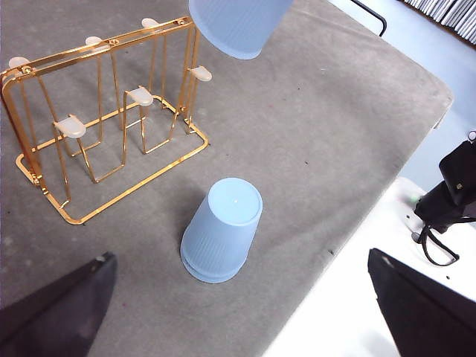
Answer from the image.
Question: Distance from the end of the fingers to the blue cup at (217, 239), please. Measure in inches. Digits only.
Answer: 9

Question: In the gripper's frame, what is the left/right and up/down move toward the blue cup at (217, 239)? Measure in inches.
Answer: left by 1 / down by 4

